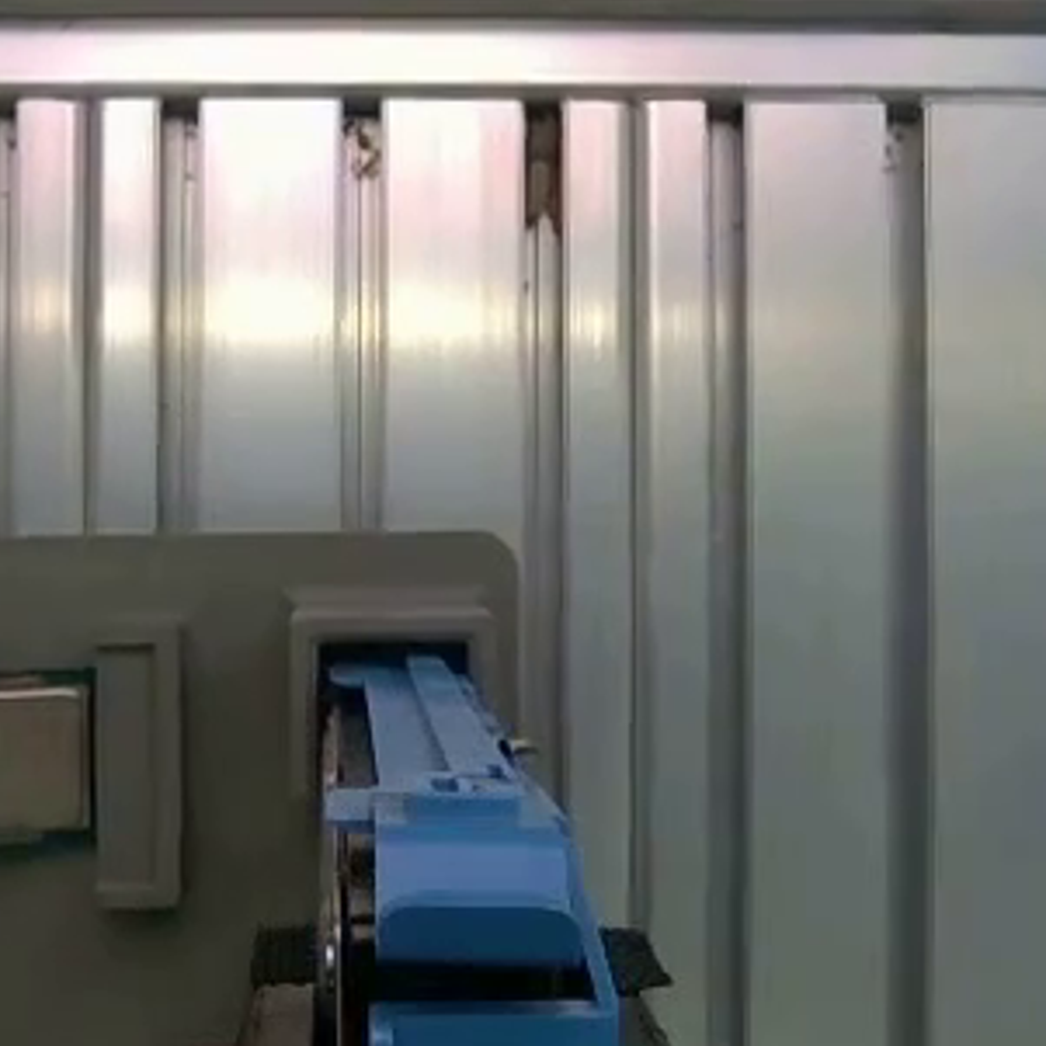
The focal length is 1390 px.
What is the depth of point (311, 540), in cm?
29.3
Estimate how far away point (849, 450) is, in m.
0.30
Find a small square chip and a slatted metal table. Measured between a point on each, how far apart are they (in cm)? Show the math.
Small square chip: at (5, 762), depth ≈ 28.1 cm
Slatted metal table: at (985, 477), depth ≈ 30.3 cm
Difference in the image plane ≈ 21.8 cm
Depth difference = 30.3 - 28.1 = 2.2 cm
Straight-line distance = √(difference in the image plane² + depth difference²) = √(21.8² + 2.2²) = 21.9 cm
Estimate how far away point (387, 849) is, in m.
0.13
